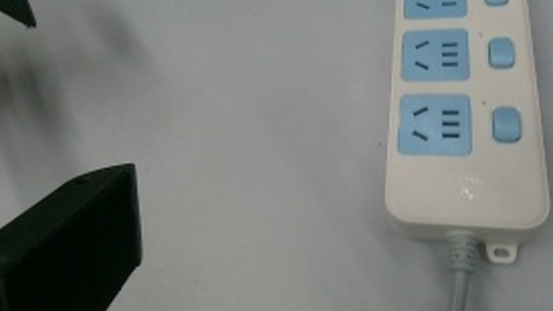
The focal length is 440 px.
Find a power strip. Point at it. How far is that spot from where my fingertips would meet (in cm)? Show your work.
Where the fingertips would meet: pixel (338, 170), depth ≈ 11.2 cm
Power strip: pixel (467, 182), depth ≈ 19.7 cm
Forward = object depth - fingertip depth = 19.7 - 11.2 = 8.5 cm
Right of the fingertips ≈ 6.4 cm
Down from the fingertips ≈ 1.0 cm
Total distance = sqrt(forward^2 + right^2 + down^2) = sqrt(8.5^2 + 6.4^2 + 1.0^2) = 10.7 cm
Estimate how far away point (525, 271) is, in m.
0.200
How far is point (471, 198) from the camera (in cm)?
19.3
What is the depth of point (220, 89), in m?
0.292
